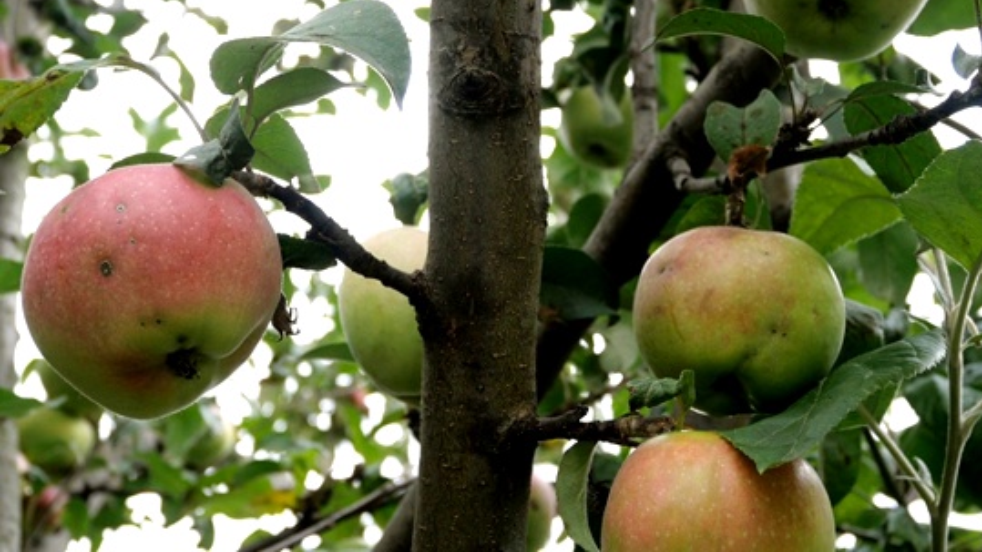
Looking at the picture, what's the actual width of the green apple @ (150, 286) in cm? Number only.
=> 7.8
